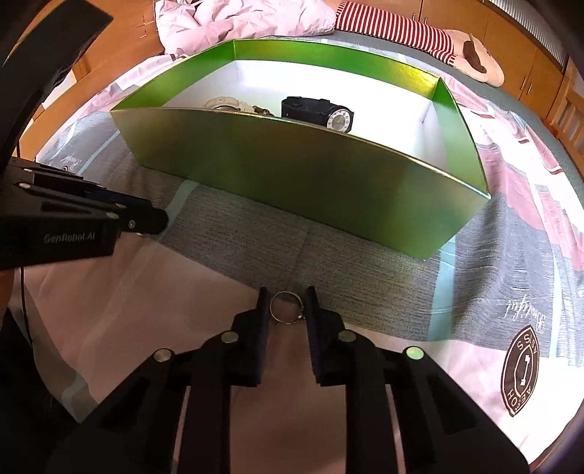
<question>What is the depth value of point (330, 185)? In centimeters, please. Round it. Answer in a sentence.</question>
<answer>The range from the camera to point (330, 185) is 12 centimeters.</answer>
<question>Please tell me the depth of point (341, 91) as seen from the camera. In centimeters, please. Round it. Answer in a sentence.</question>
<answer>The range from the camera to point (341, 91) is 23 centimeters.</answer>
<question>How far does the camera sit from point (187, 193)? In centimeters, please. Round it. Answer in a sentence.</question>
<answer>Point (187, 193) sits 17 centimeters from the camera.</answer>
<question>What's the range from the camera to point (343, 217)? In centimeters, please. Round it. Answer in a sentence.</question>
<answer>The camera sees point (343, 217) at a depth of 13 centimeters.</answer>
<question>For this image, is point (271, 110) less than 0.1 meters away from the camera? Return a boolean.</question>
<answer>False</answer>
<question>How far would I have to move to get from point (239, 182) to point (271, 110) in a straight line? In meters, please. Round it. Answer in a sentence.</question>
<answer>Point (239, 182) and point (271, 110) sit about 0.13 meters from each other.</answer>
